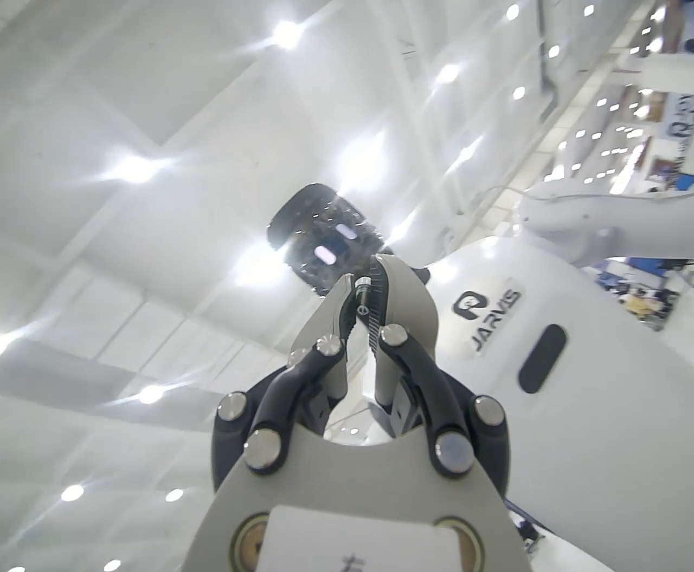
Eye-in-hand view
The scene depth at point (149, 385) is 4.03 m.
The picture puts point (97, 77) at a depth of 2.28 m.
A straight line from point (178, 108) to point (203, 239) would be 1.62 m long.
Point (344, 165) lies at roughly 3.97 m from the camera.
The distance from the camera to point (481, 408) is 0.07 m.
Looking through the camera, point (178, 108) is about 2.78 m away.
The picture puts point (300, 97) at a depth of 3.22 m.
